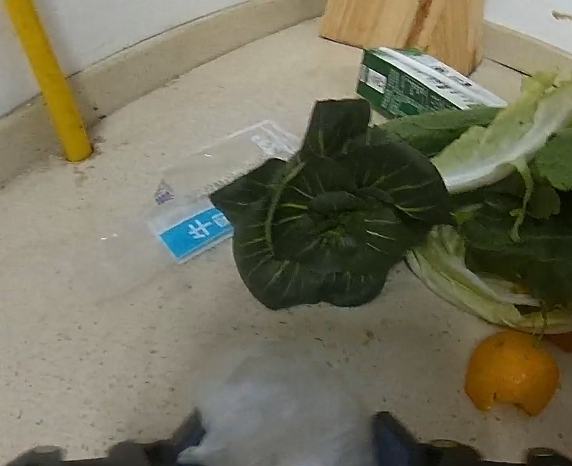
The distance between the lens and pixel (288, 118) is 32.1 centimetres.
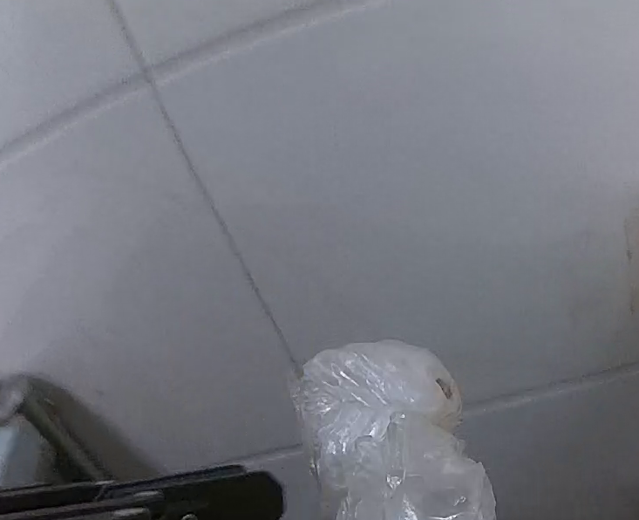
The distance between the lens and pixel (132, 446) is 41.1 centimetres.
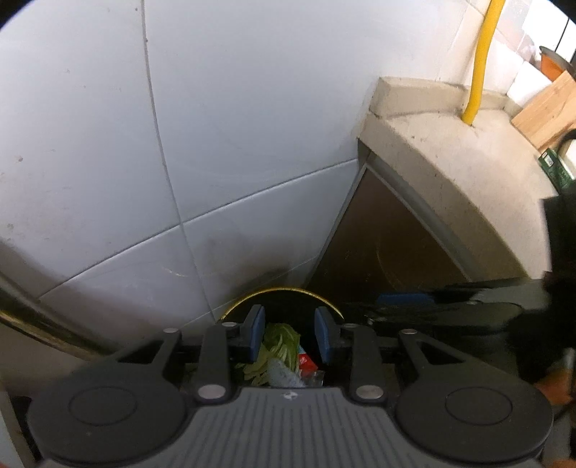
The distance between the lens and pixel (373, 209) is 33.4 centimetres.
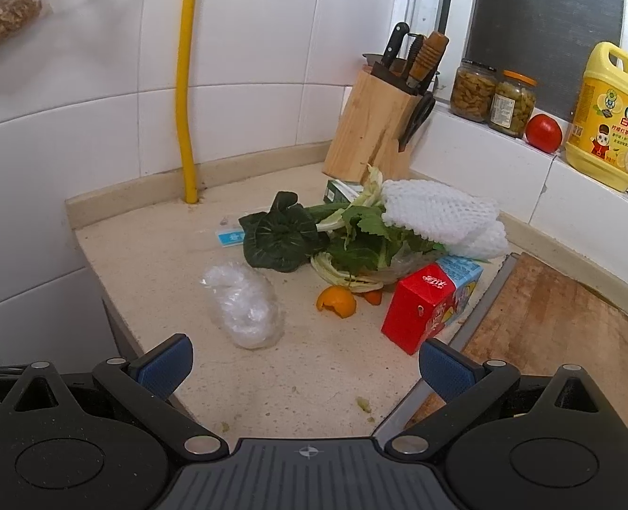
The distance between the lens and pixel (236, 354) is 28.9 centimetres.
